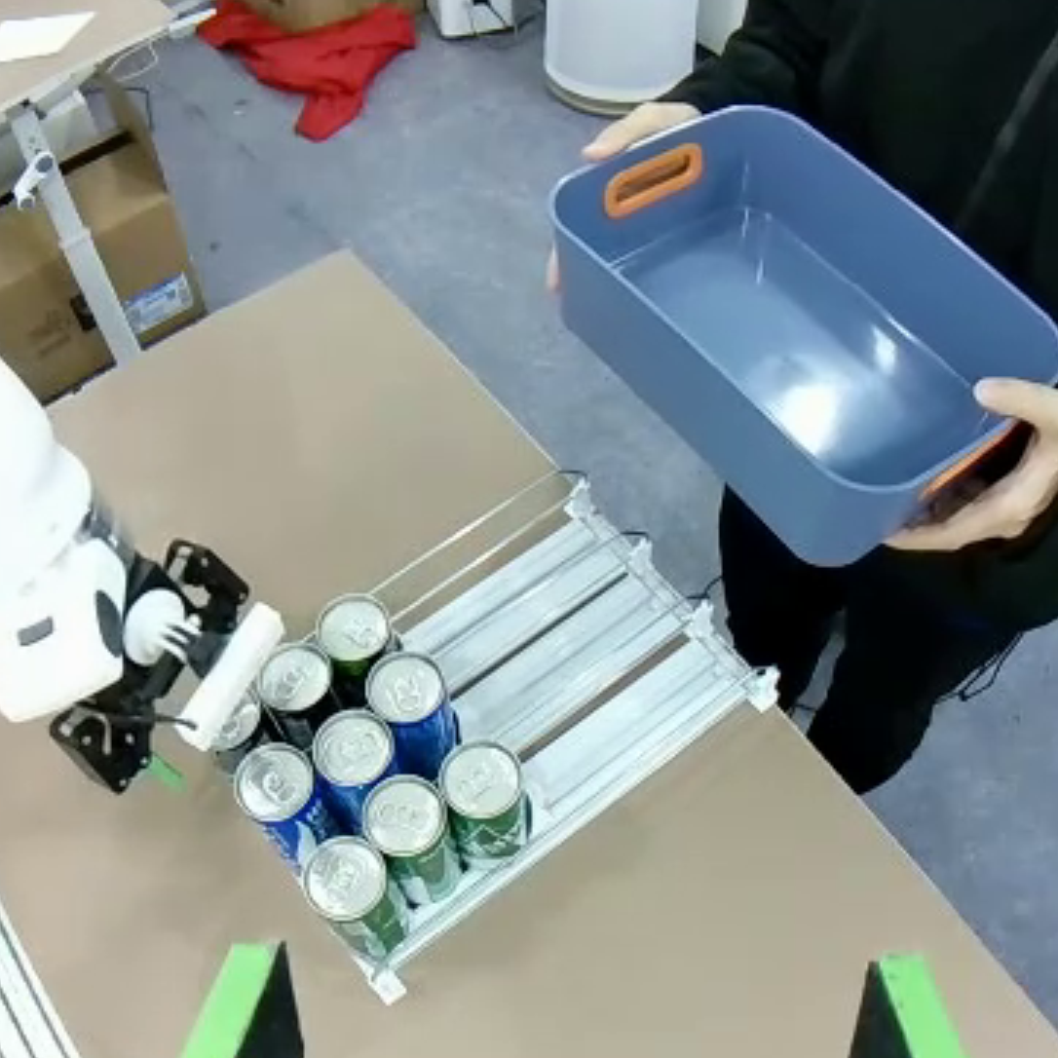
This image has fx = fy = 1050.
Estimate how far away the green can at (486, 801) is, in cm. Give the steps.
Actual size ≈ 4.6 cm
Endpoints: (449, 810), (523, 793)
Apparent size = √((523 - 449)² + (810 - 793)²) = 76 px
Distance = focal length · actual size / apparent size = 1050 · 4.6 / 76 = 63.6 cm
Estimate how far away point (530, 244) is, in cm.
224.6
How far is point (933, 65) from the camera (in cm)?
56.3
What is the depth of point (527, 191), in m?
2.33
